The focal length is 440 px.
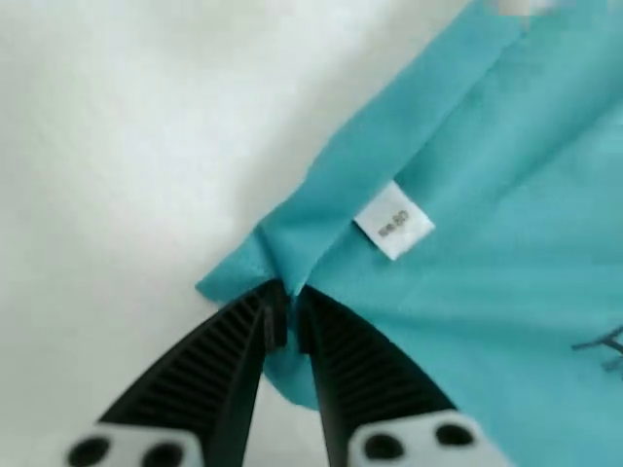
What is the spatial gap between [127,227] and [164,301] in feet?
0.094

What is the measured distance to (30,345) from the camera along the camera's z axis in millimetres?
167

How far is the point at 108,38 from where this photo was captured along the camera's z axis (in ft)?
0.429

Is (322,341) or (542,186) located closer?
(322,341)

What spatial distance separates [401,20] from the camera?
0.400 ft

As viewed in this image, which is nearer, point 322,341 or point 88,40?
point 322,341

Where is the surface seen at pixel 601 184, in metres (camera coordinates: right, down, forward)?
(0.089, -0.015, 0.136)

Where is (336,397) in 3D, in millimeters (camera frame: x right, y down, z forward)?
(5, 33, 90)

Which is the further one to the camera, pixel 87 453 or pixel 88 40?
pixel 88 40

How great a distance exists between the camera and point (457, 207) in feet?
0.459

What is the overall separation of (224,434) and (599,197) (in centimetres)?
12.8

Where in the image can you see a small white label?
(394, 220)

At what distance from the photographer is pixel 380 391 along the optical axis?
0.090m

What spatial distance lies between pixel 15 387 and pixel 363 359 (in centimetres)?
15.1

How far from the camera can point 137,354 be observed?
163 millimetres

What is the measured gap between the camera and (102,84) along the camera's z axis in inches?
5.32

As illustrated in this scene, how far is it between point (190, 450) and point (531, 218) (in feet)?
0.395

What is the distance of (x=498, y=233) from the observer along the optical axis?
0.143 metres
